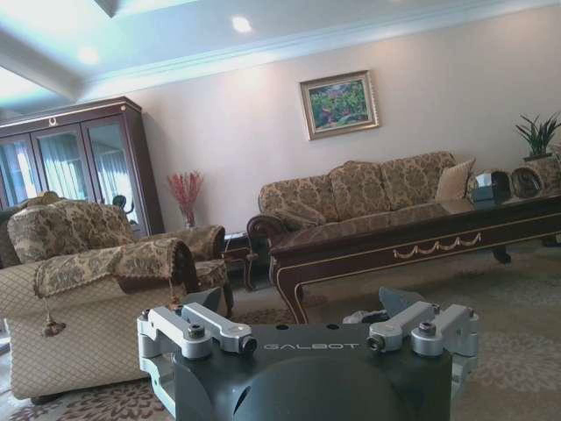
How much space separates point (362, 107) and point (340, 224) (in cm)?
203.2

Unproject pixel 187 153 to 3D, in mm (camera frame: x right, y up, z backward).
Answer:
(-1056, 700, -3852)

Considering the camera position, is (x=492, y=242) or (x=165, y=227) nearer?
(x=492, y=242)

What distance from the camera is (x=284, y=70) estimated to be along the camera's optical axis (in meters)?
3.810

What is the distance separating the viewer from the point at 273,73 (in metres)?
3.812

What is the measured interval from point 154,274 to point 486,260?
93.93 inches

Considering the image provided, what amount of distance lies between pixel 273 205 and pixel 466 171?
181.4cm

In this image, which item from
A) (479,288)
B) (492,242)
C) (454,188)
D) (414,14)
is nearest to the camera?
(492,242)

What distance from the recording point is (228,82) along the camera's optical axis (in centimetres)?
382.2

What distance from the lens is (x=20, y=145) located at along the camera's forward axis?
11.345 feet

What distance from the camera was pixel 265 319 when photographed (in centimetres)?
224.8

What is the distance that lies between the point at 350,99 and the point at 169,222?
2.427 m

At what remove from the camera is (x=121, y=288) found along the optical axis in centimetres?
147.2

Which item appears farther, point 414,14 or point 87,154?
point 414,14

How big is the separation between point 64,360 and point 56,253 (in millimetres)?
501

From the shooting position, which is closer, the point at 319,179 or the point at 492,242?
the point at 492,242

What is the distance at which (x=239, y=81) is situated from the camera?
3819mm

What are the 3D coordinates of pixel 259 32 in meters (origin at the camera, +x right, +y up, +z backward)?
(-0.228, 1.906, -3.561)

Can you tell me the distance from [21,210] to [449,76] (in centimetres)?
405.6

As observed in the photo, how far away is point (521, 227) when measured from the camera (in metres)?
1.730

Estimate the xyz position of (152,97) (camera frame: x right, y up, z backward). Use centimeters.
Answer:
(-143.9, 131.8, -383.8)

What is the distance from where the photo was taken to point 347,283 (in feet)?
8.798

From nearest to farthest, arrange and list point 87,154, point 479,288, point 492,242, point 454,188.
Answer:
point 492,242, point 479,288, point 454,188, point 87,154
